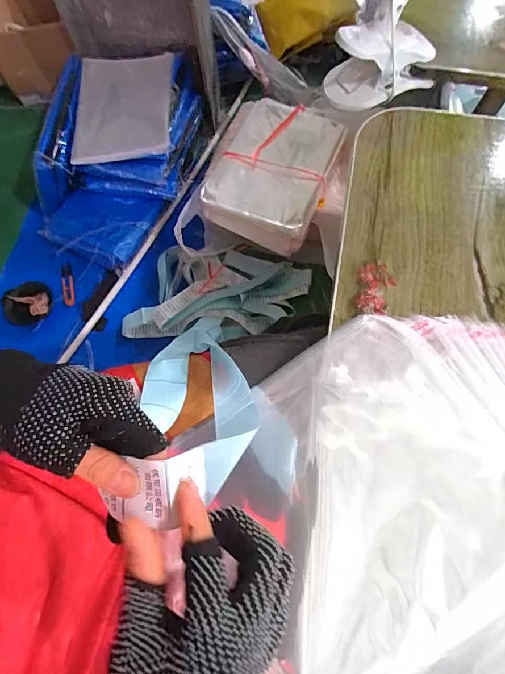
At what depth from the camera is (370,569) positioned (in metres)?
0.287

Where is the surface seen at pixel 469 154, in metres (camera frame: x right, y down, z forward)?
(0.240, -0.202, 0.396)

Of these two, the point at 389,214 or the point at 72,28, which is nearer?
the point at 389,214

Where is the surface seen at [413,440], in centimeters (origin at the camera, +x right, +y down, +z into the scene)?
(13.4, 8.5, 31.0)

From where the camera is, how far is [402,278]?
357 mm

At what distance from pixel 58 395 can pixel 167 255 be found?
706 millimetres

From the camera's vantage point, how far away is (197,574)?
0.614 feet

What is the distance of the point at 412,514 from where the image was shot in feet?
0.963

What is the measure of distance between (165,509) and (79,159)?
2.538ft

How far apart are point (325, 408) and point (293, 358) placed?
0.173ft

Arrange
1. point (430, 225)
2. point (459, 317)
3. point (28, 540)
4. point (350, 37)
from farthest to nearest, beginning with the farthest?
point (350, 37)
point (430, 225)
point (459, 317)
point (28, 540)

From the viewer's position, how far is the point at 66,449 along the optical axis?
204mm

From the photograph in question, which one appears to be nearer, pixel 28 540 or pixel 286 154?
pixel 28 540

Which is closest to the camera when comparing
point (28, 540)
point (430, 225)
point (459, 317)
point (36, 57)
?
point (28, 540)

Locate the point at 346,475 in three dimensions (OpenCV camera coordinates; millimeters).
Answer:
(78, 114, 309)

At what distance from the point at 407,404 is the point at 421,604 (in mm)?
141

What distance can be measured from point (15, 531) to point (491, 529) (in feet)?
1.191

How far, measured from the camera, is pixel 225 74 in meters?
1.020

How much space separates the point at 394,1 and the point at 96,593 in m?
0.654

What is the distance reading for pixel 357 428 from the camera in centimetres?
31.6

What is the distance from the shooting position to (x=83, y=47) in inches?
34.42

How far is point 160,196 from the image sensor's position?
0.883 metres
